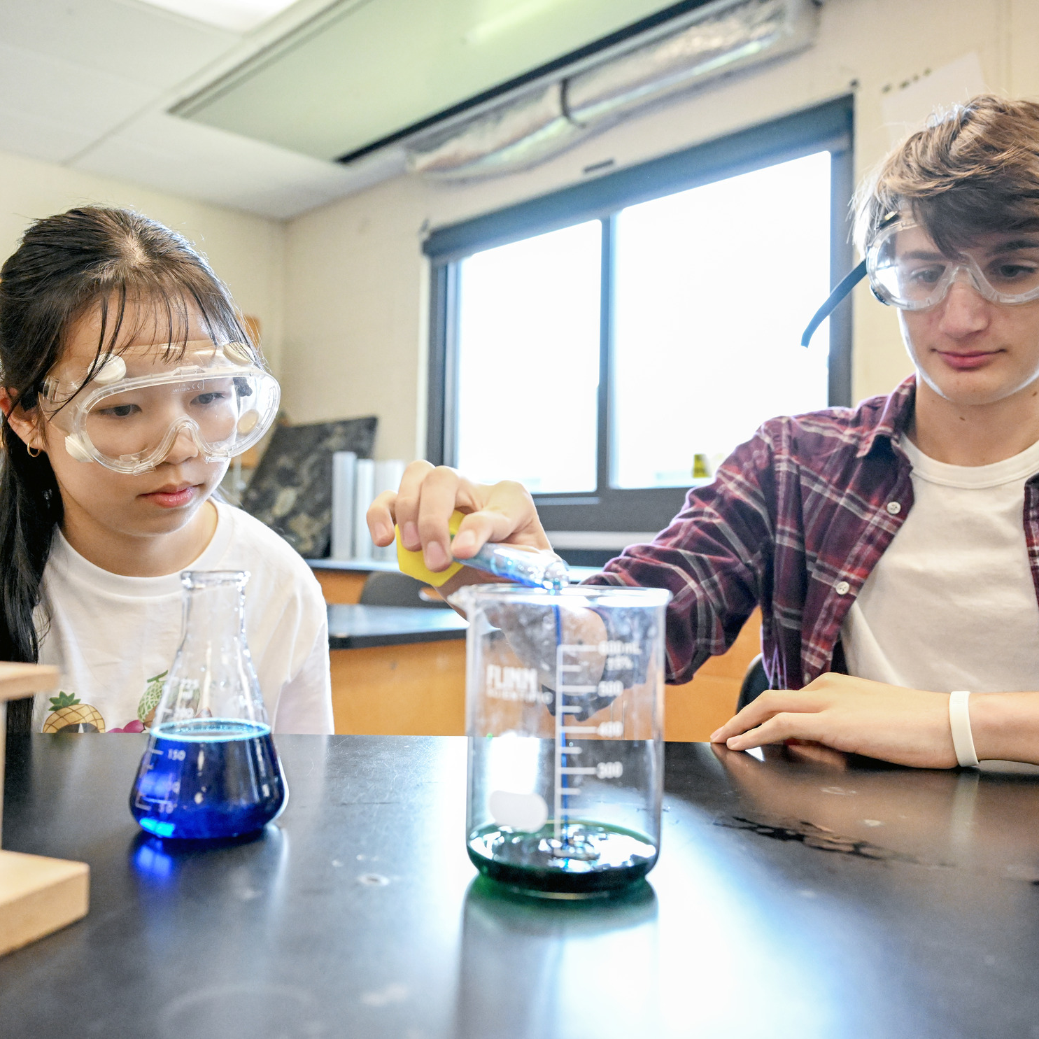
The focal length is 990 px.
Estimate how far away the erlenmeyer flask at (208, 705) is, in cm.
63.2
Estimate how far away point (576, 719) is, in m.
0.573
